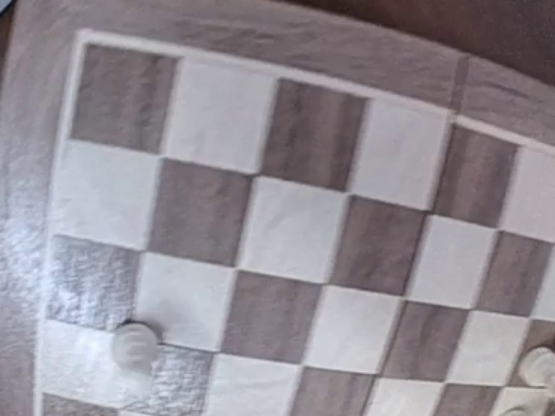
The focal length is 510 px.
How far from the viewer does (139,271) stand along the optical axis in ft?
0.516

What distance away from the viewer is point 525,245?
17.3cm

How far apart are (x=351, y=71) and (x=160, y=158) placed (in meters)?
0.064

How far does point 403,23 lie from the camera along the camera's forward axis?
177mm

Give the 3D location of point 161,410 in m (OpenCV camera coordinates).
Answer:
(-0.040, 0.072, 0.169)

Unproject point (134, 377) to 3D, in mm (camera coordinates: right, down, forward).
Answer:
(-49, 59, 165)

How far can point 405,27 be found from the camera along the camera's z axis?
0.177 m

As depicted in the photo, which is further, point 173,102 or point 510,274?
point 510,274

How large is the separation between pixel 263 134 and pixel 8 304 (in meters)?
0.103

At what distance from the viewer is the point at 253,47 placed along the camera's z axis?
5.82 inches

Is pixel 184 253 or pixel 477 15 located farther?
pixel 477 15

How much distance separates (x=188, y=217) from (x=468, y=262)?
0.097 metres

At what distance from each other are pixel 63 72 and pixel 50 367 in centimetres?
10.0

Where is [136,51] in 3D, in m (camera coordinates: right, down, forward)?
(-0.042, -0.047, 0.144)

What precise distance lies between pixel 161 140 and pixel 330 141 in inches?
2.02

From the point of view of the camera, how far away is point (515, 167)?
16.6 cm

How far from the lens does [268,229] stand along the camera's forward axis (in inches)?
6.28

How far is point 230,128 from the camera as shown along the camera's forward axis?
152 millimetres

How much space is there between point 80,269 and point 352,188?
3.58 inches

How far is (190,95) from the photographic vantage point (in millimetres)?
148

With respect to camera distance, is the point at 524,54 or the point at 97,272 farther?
the point at 524,54
